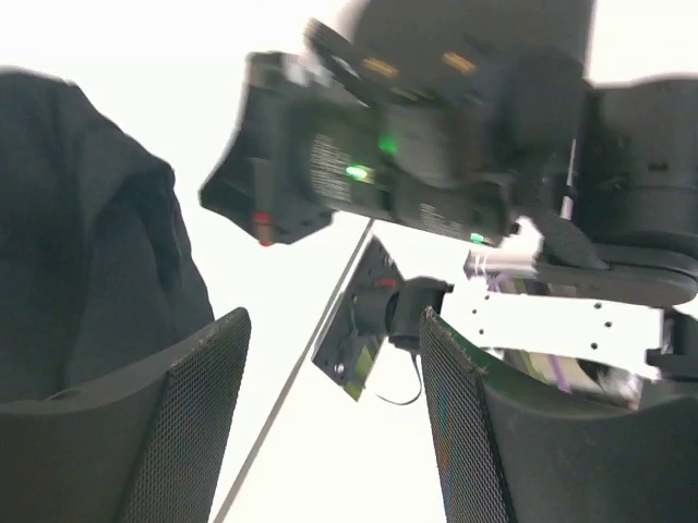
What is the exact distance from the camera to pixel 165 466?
0.084 m

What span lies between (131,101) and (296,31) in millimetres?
231

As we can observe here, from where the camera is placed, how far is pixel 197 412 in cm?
10.2

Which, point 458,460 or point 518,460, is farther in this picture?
point 458,460

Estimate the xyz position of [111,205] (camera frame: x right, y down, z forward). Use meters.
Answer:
(-0.179, -0.046, 0.322)

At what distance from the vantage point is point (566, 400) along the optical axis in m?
0.073

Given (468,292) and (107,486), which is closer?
(107,486)

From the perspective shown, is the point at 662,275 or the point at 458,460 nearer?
the point at 458,460

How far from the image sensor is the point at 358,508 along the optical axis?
592 millimetres

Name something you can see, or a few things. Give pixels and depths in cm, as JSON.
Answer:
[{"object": "clothing", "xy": [87, 240], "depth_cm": 30.7}]

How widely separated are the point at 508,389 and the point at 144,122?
1.246 ft

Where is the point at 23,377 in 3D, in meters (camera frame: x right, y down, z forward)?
(-0.221, 0.076, 0.288)

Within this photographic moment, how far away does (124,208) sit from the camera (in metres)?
0.330

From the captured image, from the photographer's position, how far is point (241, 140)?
249 millimetres

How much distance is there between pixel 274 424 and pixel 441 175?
1.306ft

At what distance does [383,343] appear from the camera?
0.636 meters

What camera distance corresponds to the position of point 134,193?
0.335 meters
